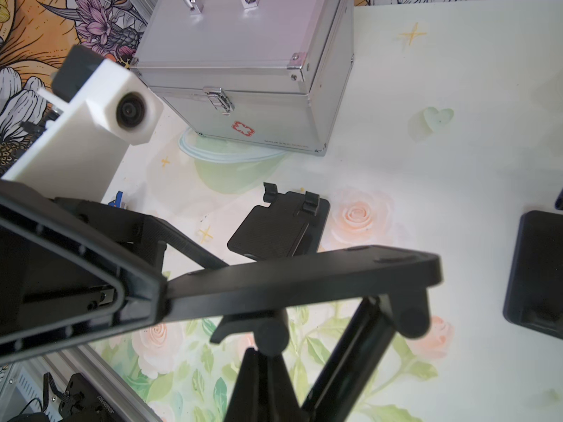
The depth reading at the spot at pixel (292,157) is 0.383 m.
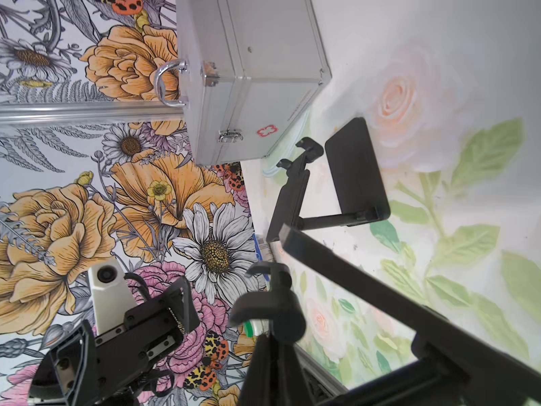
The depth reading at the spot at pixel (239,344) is 0.692 m.
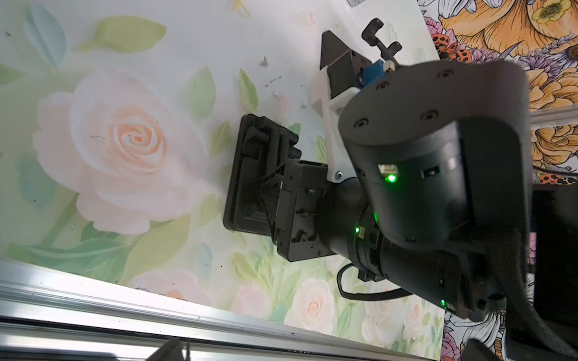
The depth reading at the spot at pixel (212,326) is 0.263 m.
